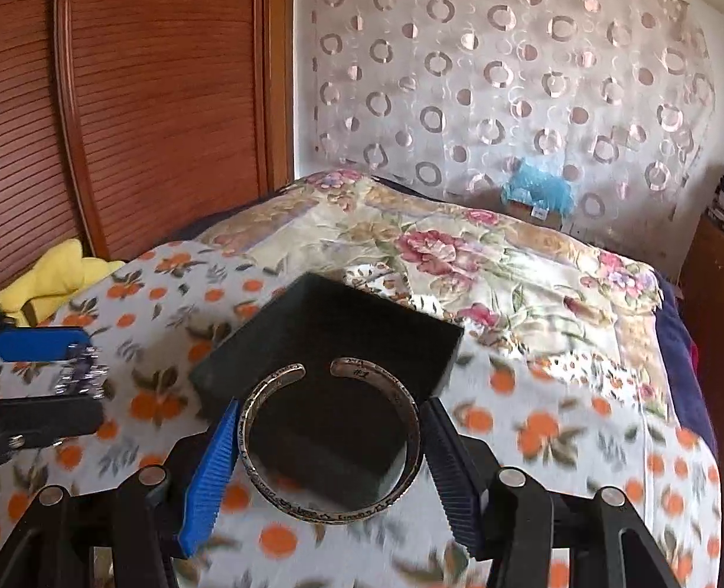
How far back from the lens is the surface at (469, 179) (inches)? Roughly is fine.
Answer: About 75 inches
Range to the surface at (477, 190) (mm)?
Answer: About 1917 millimetres
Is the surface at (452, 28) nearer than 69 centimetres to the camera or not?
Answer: No
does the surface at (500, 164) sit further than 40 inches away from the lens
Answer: Yes
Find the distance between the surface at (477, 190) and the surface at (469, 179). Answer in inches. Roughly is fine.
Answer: About 3 inches
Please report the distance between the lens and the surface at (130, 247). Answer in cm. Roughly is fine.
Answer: About 86 centimetres
